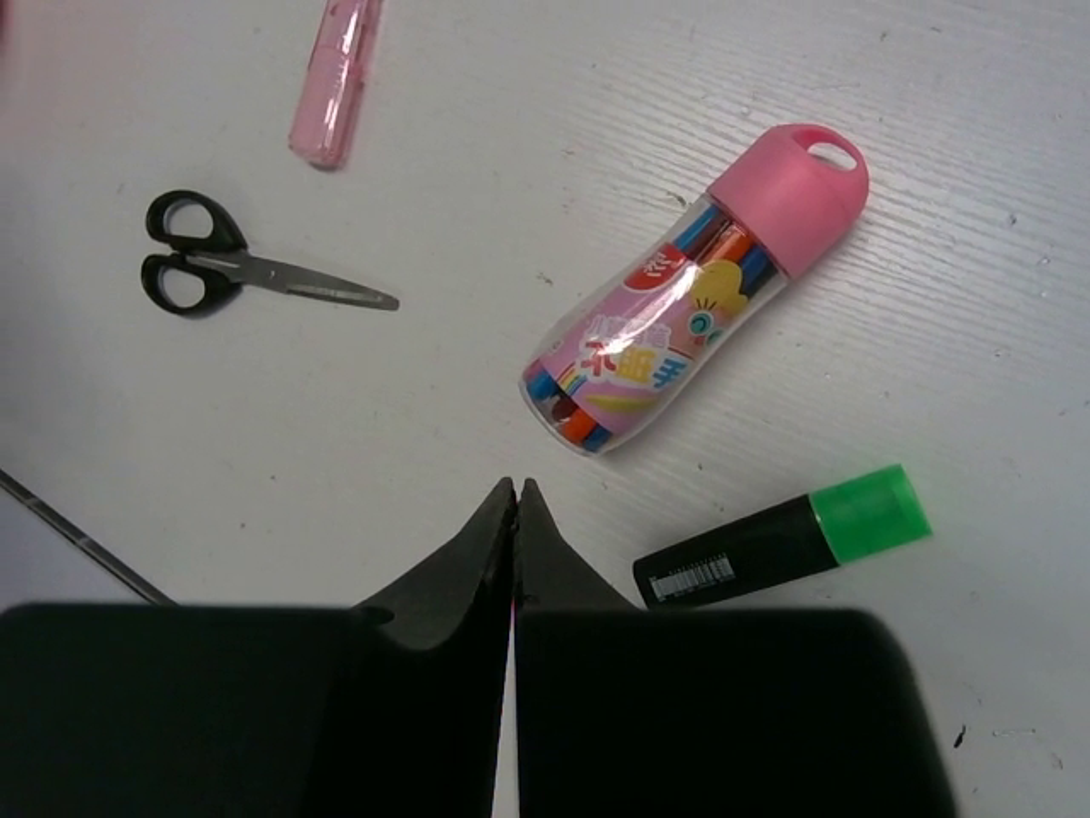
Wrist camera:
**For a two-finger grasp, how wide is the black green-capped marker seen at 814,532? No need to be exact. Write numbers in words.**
three centimetres

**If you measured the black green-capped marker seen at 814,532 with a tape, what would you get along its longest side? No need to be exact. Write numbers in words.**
ten centimetres

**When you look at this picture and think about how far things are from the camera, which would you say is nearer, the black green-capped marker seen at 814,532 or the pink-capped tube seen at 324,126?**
the black green-capped marker

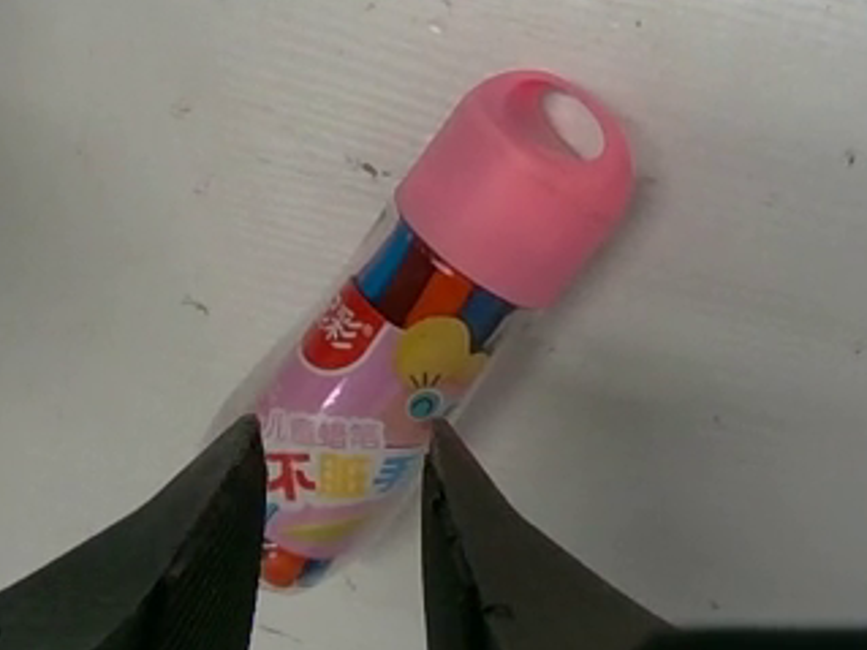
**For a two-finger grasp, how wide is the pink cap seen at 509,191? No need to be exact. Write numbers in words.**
four centimetres

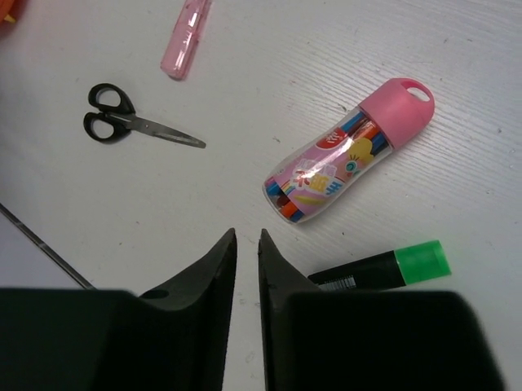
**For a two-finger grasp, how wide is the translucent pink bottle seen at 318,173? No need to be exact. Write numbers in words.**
four centimetres

